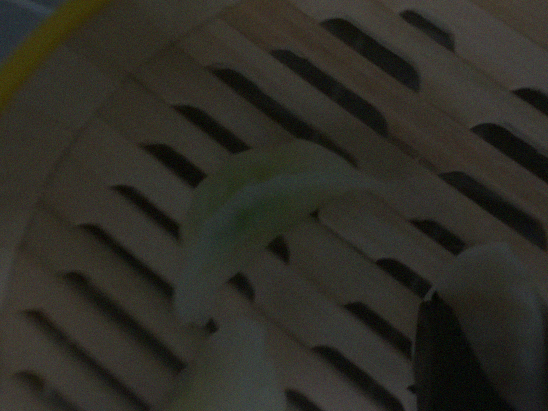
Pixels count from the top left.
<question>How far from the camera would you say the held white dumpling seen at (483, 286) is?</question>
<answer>Around 4.5 inches</answer>
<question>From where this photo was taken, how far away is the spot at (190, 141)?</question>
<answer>Around 5.8 inches</answer>
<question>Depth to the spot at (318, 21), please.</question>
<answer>Around 5.7 inches</answer>
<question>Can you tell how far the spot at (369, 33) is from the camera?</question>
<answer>Around 5.6 inches</answer>
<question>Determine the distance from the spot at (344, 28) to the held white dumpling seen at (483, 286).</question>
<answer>Around 3.1 inches</answer>
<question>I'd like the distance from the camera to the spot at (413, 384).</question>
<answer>Around 5.2 inches</answer>
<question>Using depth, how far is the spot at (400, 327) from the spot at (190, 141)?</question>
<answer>Around 3.0 inches</answer>
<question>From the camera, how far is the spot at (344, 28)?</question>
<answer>Around 5.7 inches</answer>
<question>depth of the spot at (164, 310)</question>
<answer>Around 5.7 inches</answer>
